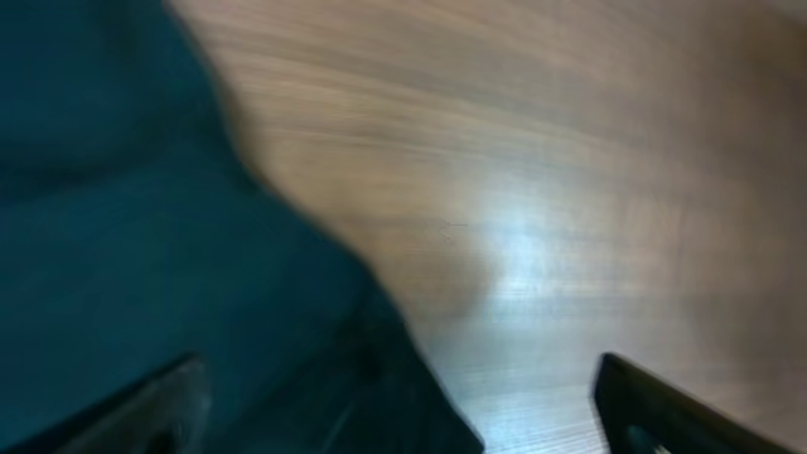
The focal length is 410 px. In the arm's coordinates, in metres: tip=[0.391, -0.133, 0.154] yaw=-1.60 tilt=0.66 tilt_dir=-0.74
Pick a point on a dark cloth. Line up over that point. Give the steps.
Dark cloth: pixel (153, 254)
Going straight down, the gripper lands at: (274, 289)
Offset right in the picture ≈ -0.064 m
Offset up in the picture ≈ 0.021 m
Picture right, in the arm's axes = (cos(yaw), sin(yaw)) = (cos(-1.60), sin(-1.60)) = (-0.029, -1.000)
Picture up, in the arm's axes = (-sin(yaw), cos(yaw)) = (1.000, -0.029)
Move = offset right × picture right + offset up × picture up = -0.064 × (-0.029, -1.000) + 0.021 × (1.000, -0.029) = (0.023, 0.063) m
New position = tip + move = (0.391, -0.133) + (0.023, 0.063) = (0.414, -0.070) m
Distance to move = √(0.023² + 0.063²) = 0.067 m
Lined up before moving (within 0.02 m)? 0.067 ≥ 0.02, so no
